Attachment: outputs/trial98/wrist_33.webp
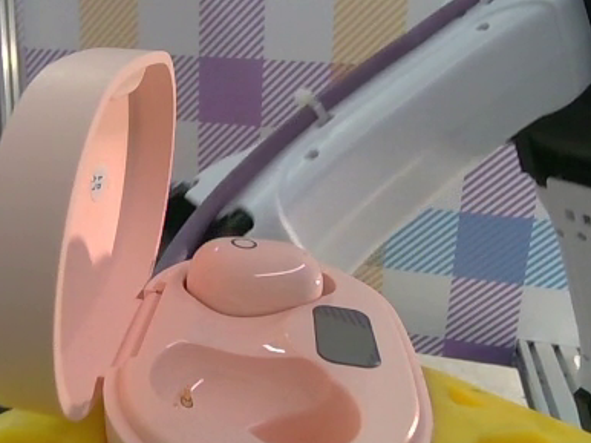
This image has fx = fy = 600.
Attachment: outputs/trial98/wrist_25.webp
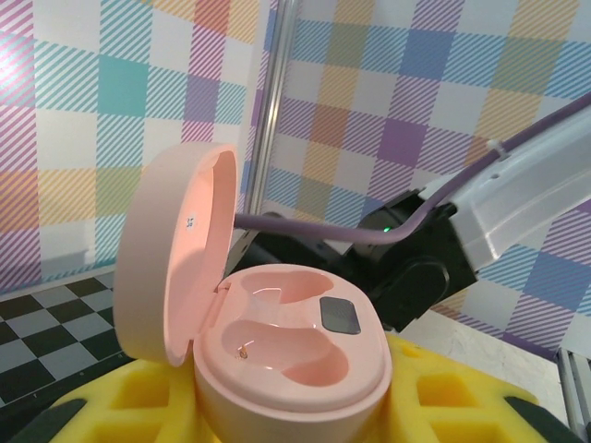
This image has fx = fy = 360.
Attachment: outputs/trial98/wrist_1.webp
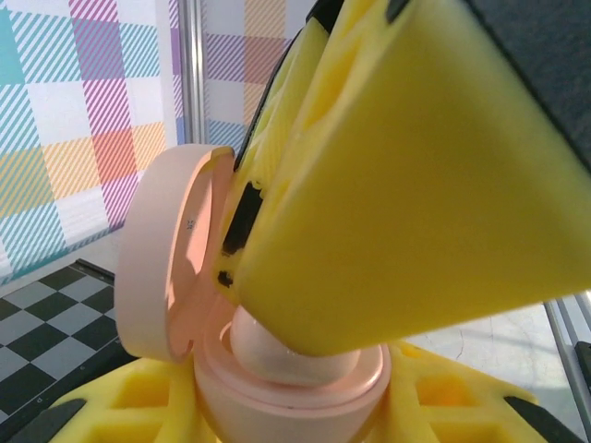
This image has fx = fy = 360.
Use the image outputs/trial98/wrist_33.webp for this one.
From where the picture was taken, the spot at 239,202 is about 21.1 cm away.
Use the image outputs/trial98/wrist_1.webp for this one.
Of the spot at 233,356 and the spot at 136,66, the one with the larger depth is the spot at 136,66.
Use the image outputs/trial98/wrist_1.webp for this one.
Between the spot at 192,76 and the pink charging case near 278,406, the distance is 81.4 cm.
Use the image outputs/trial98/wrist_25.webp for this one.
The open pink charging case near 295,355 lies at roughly 7.0 cm from the camera.
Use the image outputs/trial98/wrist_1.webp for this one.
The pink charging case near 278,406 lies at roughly 5.6 cm from the camera.
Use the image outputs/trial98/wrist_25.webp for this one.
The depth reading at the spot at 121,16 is 54.9 cm.
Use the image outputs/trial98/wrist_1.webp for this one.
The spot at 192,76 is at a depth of 76.6 cm.
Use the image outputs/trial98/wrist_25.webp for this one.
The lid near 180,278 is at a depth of 8.1 cm.
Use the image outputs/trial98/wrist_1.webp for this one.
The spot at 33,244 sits 55.8 cm from the camera.
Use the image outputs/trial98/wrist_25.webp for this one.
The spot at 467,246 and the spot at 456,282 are 2.6 cm apart.
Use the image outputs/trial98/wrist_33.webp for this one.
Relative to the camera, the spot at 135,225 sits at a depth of 10.0 cm.
